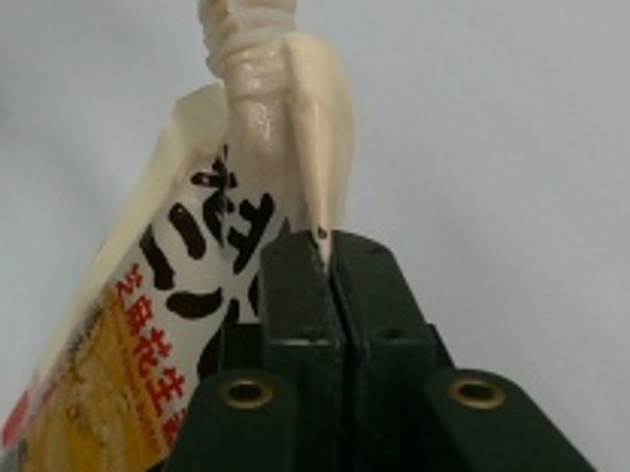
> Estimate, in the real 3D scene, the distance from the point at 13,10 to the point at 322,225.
10.1 inches
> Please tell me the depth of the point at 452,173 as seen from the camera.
10.8 inches
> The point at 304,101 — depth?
3.8 inches
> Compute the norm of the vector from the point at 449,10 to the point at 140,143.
6.6 inches
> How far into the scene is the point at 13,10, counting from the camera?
11.3 inches
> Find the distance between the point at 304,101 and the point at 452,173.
7.3 inches
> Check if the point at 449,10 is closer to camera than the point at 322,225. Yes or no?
no
